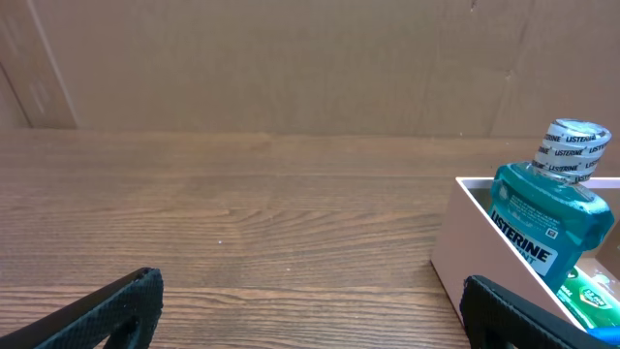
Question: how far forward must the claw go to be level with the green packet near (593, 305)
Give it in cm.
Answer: 11.1 cm

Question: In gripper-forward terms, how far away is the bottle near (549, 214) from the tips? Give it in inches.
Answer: 4.1 in

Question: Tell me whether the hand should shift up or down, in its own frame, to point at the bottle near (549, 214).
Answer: Down

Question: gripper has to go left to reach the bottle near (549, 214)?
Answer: No

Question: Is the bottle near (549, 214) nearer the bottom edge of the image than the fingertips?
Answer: No

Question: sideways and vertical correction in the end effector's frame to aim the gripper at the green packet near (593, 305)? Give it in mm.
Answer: Right: 229 mm, down: 134 mm

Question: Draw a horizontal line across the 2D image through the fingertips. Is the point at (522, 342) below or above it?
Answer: Below

